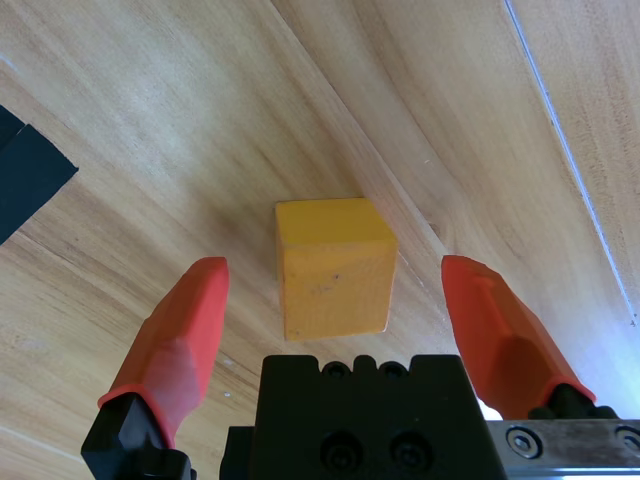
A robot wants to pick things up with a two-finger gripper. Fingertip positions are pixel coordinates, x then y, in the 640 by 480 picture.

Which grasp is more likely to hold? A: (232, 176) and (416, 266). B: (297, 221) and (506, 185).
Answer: A

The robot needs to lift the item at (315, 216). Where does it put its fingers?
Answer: [[237, 263], [402, 236]]

